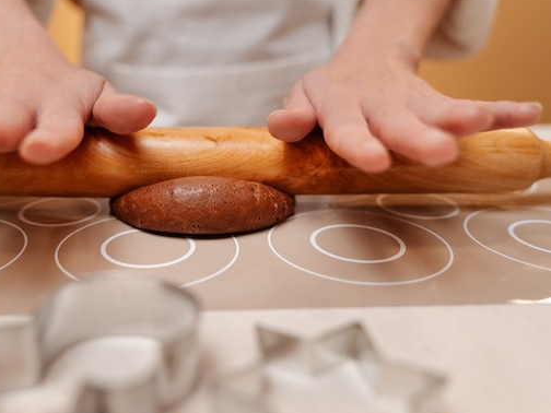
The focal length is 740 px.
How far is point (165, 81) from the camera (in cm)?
52.4
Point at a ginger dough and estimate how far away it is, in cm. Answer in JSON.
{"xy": [202, 207], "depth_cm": 38.3}
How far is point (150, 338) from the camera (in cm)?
30.2
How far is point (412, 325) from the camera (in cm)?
31.5
